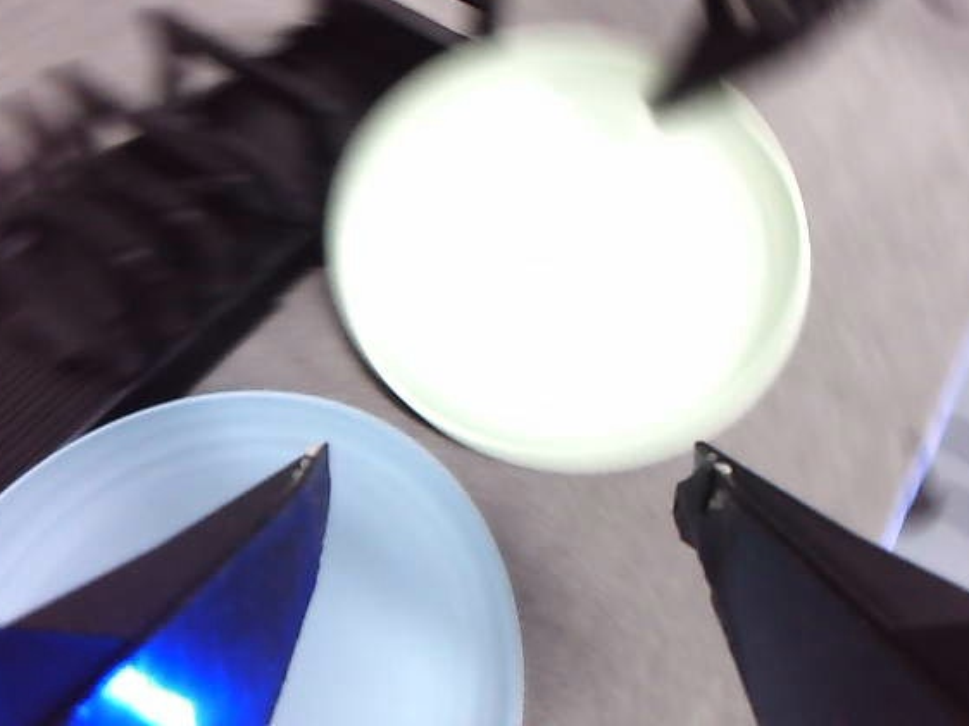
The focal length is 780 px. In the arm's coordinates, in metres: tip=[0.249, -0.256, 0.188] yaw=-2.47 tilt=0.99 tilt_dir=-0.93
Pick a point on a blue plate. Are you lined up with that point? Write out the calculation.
Blue plate: pixel (412, 635)
Going straight down, the gripper lands at: (497, 678)
Offset right in the picture ≈ -0.030 m
Offset up in the picture ≈ 0.016 m
Picture right, in the arm's axes = (cos(yaw), sin(yaw)) = (cos(-2.47), sin(-2.47)) = (-0.783, -0.622)
Picture up, in the arm's axes = (-sin(yaw), cos(yaw)) = (0.622, -0.783)
Move = offset right · picture right + offset up · picture up = -0.030 · (-0.783, -0.622) + 0.016 · (0.622, -0.783) = (0.033, 0.006) m
New position = tip + move = (0.249, -0.256) + (0.033, 0.006) = (0.282, -0.250) m
Length of the move = √(0.033² + 0.006²) = 0.034 m
Lined up (within 0.02 m)? 0.034 ≥ 0.02, so no
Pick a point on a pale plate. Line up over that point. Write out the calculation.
Pale plate: pixel (569, 273)
Going straight down, the gripper lands at: (497, 678)
Offset right in the picture ≈ 0.033 m
Offset up in the picture ≈ 0.174 m
Picture right, in the arm's axes = (cos(yaw), sin(yaw)) = (cos(-2.47), sin(-2.47)) = (-0.783, -0.622)
Picture up, in the arm's axes = (-sin(yaw), cos(yaw)) = (0.622, -0.783)
Move = offset right · picture right + offset up · picture up = 0.033 · (-0.783, -0.622) + 0.174 · (0.622, -0.783) = (0.082, -0.157) m
New position = tip + move = (0.249, -0.256) + (0.082, -0.157) = (0.331, -0.413) m
Length of the move = √(0.082² + (-0.157)²) = 0.177 m
Lined up before the move (within 0.02 m)? 0.177 ≥ 0.02, so no
